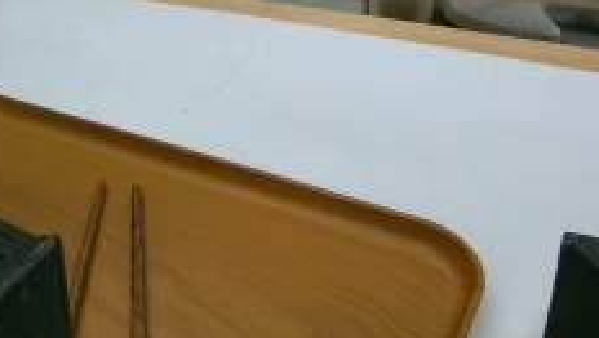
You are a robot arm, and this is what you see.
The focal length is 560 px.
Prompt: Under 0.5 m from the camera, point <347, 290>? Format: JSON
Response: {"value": true}

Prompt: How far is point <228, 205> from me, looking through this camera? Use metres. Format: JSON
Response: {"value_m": 0.284}

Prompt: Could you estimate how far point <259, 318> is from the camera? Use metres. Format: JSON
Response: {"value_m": 0.221}

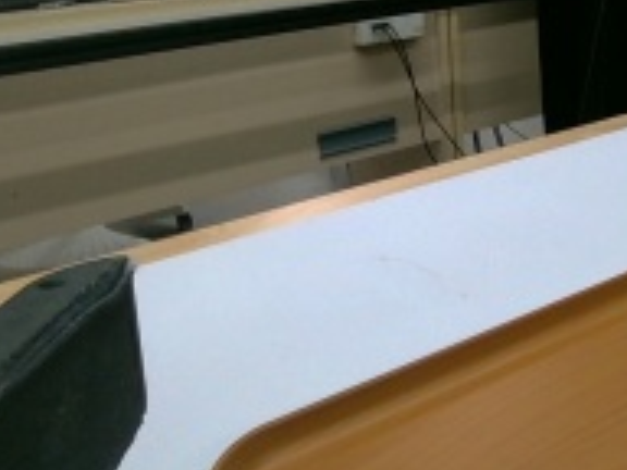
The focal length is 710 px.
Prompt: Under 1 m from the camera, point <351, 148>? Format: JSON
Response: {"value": false}

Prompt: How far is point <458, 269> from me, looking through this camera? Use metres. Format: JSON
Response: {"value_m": 0.395}

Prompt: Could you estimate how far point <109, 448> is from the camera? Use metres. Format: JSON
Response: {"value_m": 0.088}

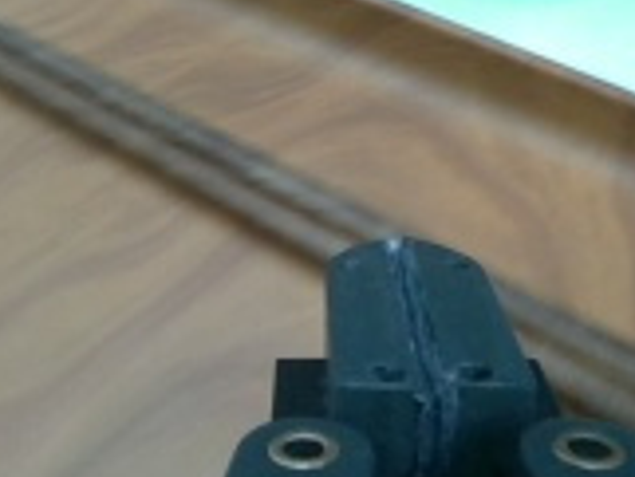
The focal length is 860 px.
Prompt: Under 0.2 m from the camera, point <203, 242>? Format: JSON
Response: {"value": true}

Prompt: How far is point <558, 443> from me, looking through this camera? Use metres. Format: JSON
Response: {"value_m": 0.071}

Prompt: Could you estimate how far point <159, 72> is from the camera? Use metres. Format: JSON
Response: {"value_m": 0.162}

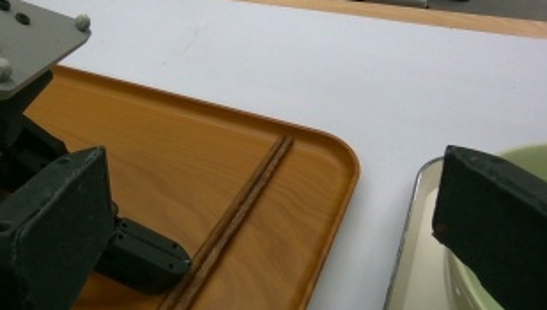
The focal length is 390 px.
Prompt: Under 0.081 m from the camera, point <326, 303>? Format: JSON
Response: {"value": false}

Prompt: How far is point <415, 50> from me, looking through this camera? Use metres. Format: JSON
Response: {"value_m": 0.367}

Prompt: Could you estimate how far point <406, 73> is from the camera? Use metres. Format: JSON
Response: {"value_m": 0.338}

